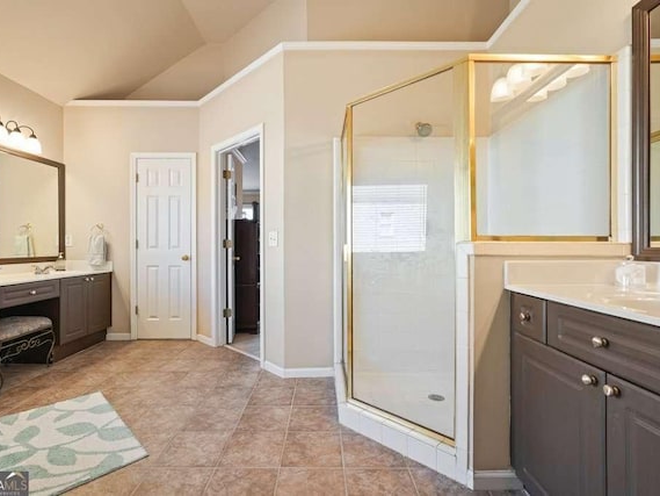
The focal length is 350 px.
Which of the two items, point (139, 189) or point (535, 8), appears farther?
point (139, 189)

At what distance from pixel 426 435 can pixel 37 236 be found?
3.86 m

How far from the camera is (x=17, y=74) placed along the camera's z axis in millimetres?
3107

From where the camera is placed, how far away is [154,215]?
3.80m

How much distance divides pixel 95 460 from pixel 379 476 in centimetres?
135

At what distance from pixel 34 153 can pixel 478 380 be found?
13.8 feet

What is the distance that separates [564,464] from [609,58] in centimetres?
170

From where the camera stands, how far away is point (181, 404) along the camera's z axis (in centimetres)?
229

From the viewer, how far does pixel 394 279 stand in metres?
2.69

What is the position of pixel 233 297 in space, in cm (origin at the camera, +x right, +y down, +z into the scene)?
(-105, 54, 380)

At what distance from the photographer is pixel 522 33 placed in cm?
248

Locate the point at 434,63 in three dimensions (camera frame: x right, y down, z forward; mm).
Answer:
(848, -1500, 2876)

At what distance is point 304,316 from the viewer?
2.83 m

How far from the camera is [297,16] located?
119 inches

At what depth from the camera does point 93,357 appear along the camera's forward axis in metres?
3.24

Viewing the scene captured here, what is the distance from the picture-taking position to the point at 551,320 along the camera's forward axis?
127 cm

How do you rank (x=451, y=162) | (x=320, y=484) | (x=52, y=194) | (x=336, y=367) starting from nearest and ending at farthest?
(x=320, y=484) → (x=451, y=162) → (x=336, y=367) → (x=52, y=194)

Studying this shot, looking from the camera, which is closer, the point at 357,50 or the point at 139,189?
the point at 357,50

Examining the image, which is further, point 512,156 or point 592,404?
point 512,156

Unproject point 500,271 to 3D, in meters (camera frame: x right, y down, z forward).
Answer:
(0.74, 0.10, 1.54)

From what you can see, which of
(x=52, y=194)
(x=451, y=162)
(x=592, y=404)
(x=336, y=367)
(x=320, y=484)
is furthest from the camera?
(x=52, y=194)

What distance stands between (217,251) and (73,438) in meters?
1.99

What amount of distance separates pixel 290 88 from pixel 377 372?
2.25 m
